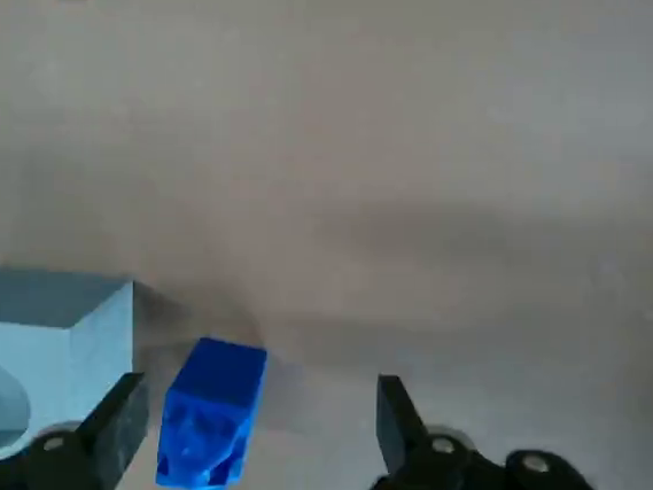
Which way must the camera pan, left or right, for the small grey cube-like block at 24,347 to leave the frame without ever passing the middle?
right
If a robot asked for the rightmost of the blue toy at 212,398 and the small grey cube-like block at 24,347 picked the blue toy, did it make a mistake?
no
